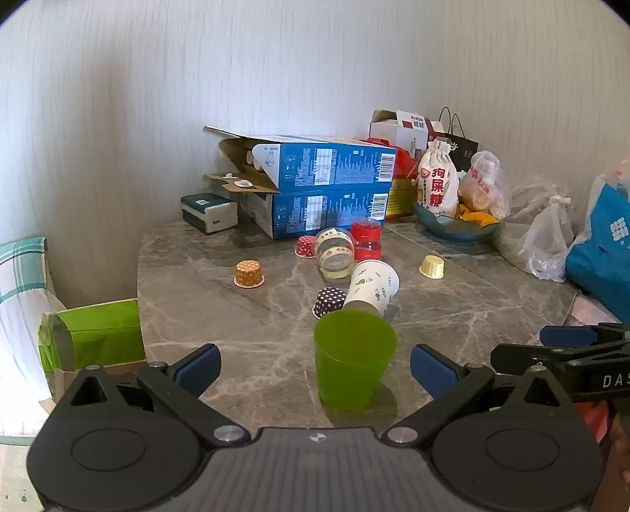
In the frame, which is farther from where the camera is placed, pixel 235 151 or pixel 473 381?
pixel 235 151

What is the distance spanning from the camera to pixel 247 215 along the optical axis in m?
0.77

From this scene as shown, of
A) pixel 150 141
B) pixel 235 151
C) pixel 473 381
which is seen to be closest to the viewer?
pixel 473 381

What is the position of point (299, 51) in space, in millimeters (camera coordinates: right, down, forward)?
(-44, -666, 668)

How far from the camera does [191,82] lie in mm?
576

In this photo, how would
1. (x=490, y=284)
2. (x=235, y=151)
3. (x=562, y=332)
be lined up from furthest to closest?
1. (x=235, y=151)
2. (x=490, y=284)
3. (x=562, y=332)

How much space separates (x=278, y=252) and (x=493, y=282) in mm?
456

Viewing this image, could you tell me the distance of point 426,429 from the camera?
0.197 ft

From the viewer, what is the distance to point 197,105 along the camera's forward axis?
0.62 metres

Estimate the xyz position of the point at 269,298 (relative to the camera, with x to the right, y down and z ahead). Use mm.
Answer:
(-70, 29, 447)

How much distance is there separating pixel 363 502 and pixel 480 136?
1.26 metres

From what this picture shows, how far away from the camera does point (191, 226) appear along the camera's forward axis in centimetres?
69.1

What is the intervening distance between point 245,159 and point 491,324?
2.294 feet

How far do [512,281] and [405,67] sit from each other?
0.87 metres

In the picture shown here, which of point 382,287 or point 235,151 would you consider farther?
point 235,151

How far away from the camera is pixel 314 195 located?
0.62 meters

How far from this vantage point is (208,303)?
423 mm

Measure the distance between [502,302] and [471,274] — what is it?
104 mm

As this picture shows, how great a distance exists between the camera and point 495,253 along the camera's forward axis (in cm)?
67.2

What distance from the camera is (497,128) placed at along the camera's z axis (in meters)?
0.85

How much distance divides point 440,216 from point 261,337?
20.06 inches

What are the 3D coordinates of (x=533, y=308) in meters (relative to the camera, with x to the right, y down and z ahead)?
(0.430, 0.057, 0.459)

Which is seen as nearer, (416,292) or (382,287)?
(382,287)
